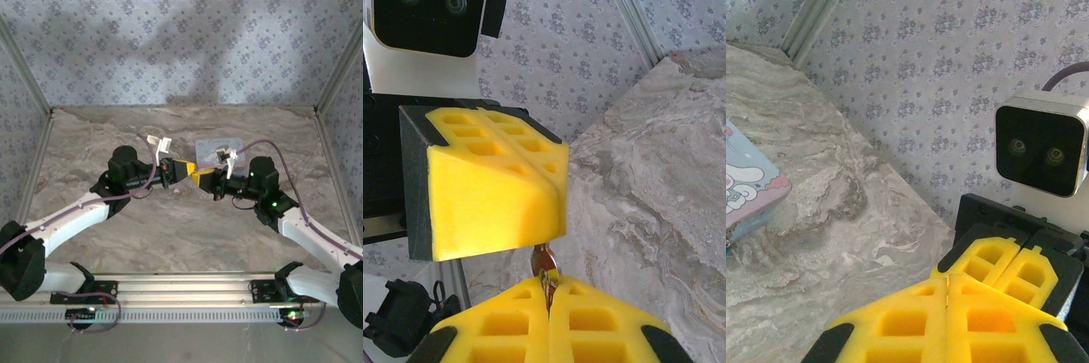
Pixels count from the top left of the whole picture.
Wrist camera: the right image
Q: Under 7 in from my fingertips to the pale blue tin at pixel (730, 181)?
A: no
